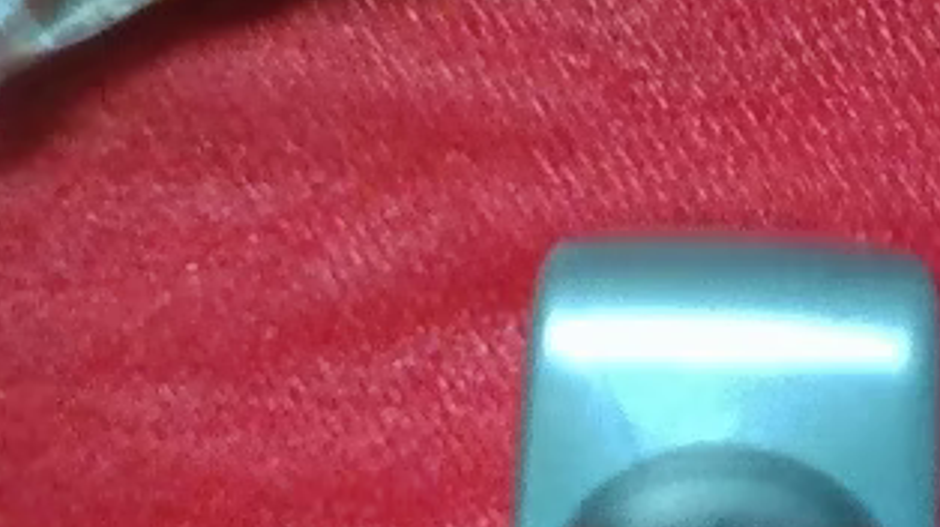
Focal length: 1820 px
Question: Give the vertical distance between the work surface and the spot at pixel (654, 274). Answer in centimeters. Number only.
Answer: 9.6

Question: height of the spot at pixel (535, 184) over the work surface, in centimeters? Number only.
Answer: 0.0

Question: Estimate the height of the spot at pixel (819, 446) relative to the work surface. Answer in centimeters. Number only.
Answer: 10.2

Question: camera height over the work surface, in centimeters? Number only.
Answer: 24.3

